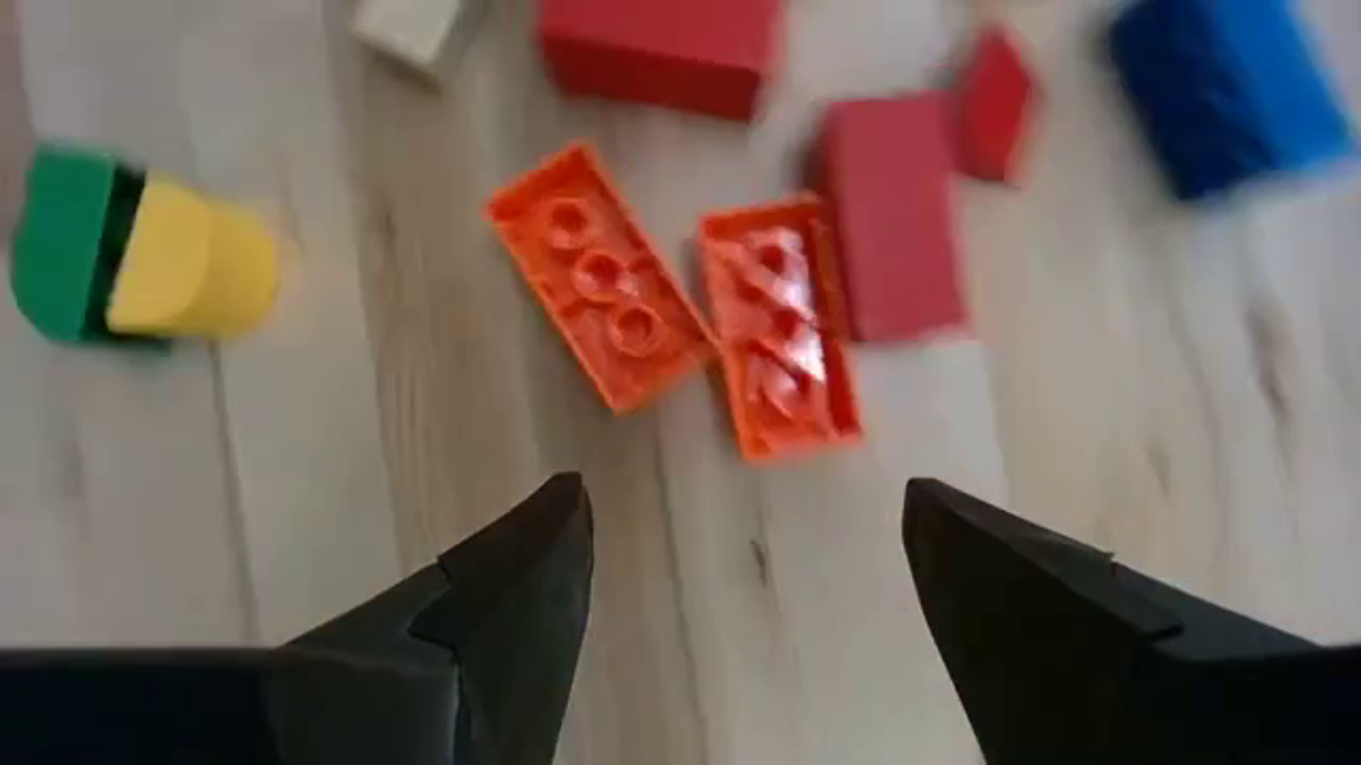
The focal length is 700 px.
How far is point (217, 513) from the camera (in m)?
0.20
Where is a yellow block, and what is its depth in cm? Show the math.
Position in the image: (196, 285)
Edges: (180, 334), (221, 202)
Size in the image = sqrt((221 - 180)^2 + (334 - 202)^2) = 138 px
Actual size ≈ 3.6 cm
Depth = focal length * actual size / size in the image = 700 * 3.6 / 138 = 18.3 cm
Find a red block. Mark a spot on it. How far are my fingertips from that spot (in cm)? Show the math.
Where the fingertips would meet: at (760, 506), depth ≈ 10.9 cm
Red block: at (677, 54), depth ≈ 17.1 cm
Ahead = object depth - fingertip depth = 17.1 - 10.9 = 6.2 cm
Right of the fingertips ≈ -1.4 cm
Down from the fingertips ≈ -10.1 cm
Distance = sqrt(ahead^2 + right^2 + down^2) = sqrt(6.2^2 + (-1.4)^2 + (-10.1)^2) = 11.9 cm
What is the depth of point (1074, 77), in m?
0.20
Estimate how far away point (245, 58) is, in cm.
20.0
